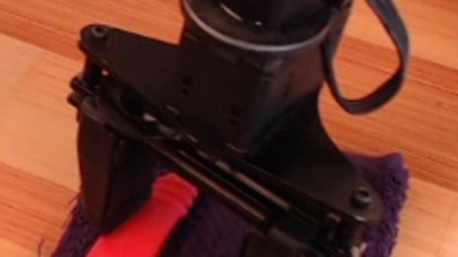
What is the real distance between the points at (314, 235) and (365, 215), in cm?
1.8
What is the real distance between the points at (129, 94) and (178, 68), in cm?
3.5
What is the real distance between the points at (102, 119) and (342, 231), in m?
0.078
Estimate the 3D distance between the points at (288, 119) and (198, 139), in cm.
2.8
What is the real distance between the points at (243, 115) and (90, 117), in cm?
5.7
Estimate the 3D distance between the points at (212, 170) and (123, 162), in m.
0.033
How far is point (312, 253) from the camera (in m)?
0.346
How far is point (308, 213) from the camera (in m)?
0.345
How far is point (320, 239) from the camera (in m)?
0.345
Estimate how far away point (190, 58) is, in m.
0.336
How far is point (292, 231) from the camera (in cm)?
34.5
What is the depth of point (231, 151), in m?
0.343
